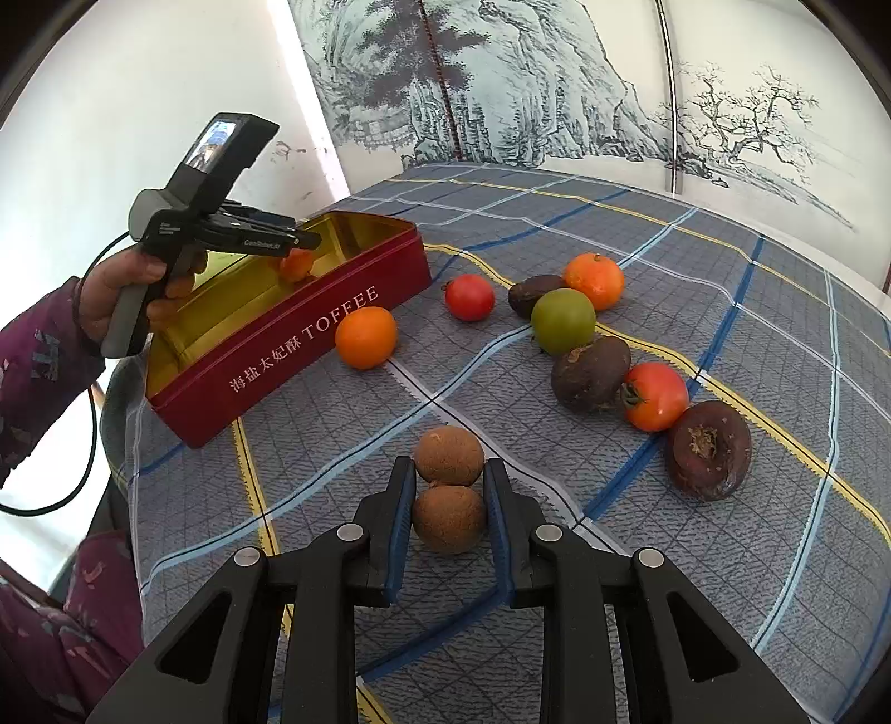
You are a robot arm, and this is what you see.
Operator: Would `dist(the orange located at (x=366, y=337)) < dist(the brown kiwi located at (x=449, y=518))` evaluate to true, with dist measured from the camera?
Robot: no
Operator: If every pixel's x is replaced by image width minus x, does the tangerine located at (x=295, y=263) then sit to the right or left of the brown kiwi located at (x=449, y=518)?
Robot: right
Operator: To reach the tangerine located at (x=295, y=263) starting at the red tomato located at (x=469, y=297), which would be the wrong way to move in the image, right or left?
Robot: right
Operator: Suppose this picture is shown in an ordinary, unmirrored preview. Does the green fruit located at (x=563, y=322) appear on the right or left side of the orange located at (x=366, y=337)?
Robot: right
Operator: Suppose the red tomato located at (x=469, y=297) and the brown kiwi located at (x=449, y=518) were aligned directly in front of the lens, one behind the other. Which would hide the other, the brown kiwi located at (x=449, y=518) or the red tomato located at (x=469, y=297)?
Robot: the brown kiwi
